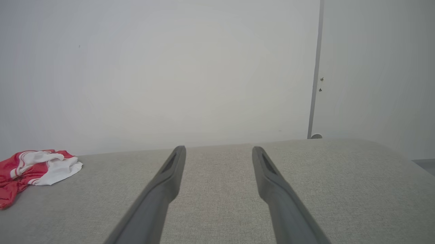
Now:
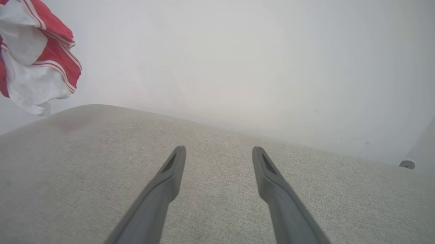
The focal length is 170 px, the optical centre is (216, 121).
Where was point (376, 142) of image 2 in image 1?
[285, 126]
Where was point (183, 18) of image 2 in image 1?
[120, 70]
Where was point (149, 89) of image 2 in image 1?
[104, 134]
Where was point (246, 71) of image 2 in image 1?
[181, 99]
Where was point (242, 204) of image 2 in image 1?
[185, 188]
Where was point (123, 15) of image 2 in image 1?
[67, 76]
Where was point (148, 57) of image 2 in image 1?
[96, 106]
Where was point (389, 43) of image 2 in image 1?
[265, 61]
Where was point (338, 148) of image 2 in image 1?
[264, 138]
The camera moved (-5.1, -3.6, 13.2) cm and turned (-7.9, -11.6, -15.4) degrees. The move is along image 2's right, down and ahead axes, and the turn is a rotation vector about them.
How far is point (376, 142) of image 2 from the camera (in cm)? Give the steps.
Match in image 1: (285, 126)
Lens distortion: too large to triangulate
Depth ≈ 43.6 cm
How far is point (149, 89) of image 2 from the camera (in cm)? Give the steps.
Match in image 1: (104, 134)
Lens distortion: small
Without the rotation = (104, 134) rotated by (7.9, 11.6, 15.4) degrees = (150, 87)
Disparity in y = 87 − 89 = -2 px, too small to triangulate
Depth ≈ 63.3 cm
